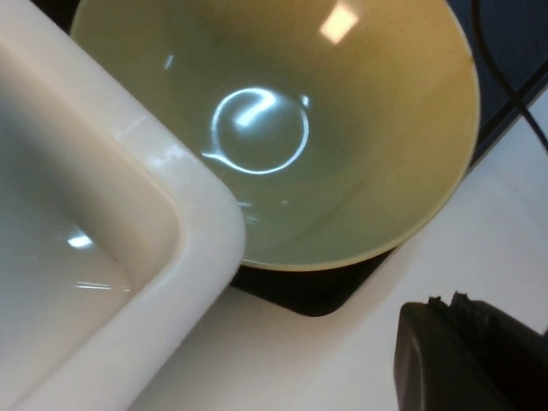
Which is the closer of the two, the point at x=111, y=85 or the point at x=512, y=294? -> point at x=111, y=85
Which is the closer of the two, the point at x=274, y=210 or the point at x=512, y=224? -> point at x=274, y=210
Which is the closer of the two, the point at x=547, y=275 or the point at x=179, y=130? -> point at x=179, y=130
